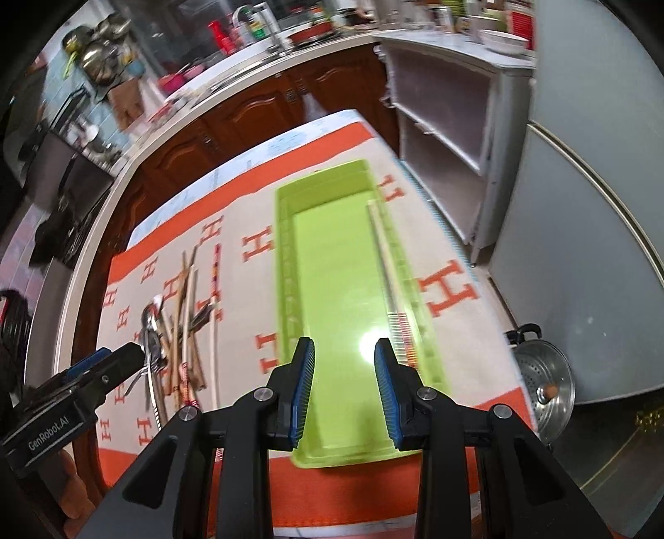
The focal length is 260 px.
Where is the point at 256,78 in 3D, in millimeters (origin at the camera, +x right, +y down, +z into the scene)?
(-317, -741, 658)

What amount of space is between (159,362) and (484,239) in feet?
3.05

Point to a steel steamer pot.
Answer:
(543, 381)

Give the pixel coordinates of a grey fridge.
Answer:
(589, 207)

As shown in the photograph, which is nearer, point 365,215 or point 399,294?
point 399,294

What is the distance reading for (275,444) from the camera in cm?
6.5

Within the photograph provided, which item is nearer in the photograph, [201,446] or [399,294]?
[201,446]

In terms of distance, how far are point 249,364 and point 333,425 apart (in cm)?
10.9

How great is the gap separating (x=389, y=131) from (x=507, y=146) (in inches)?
27.44

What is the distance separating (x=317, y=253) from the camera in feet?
0.93

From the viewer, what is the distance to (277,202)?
279mm

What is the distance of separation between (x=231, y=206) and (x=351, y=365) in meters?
0.33

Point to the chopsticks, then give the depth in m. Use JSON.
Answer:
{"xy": [386, 274], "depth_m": 0.243}

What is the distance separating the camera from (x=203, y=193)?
458 millimetres

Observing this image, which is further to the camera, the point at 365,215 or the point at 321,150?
the point at 321,150

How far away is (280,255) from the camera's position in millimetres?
247

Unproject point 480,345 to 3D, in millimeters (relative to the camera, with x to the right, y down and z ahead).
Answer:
(113, 51, 185)

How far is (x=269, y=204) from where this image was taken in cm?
35.5

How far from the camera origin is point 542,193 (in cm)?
39.0

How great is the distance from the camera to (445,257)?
0.23 metres
